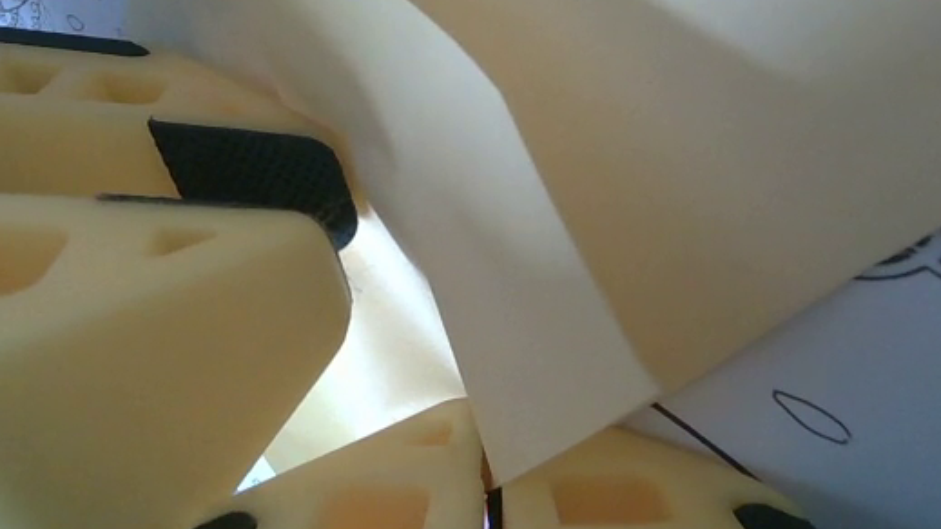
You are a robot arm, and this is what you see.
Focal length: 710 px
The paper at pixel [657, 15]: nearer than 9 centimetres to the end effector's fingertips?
Yes.

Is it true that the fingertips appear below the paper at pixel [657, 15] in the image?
Yes.

